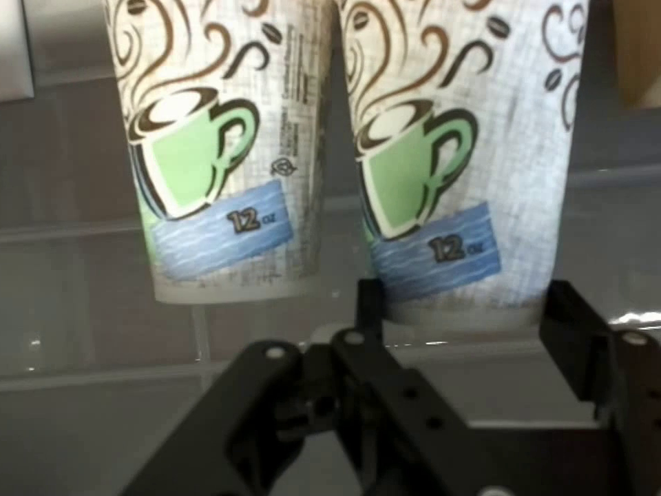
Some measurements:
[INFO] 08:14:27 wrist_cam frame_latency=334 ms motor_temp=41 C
Input: The spot near (467,172) or the spot at (542,389): which one is nearer the camera?
Output: The spot near (467,172)
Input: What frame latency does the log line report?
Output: 334 ms
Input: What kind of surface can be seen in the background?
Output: The background is a grey, shiny tiled surface with lighter grout lines.
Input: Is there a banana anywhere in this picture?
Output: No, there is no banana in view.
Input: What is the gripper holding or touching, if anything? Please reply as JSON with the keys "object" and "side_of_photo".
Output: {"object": "patterned paper cup", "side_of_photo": "right"}
